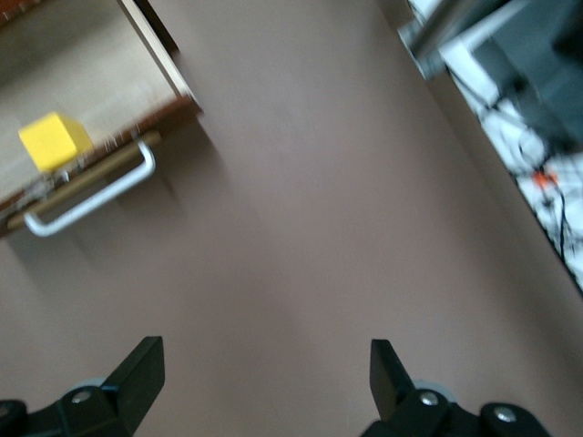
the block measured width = 6.4 centimetres.
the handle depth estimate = 40.1 centimetres.
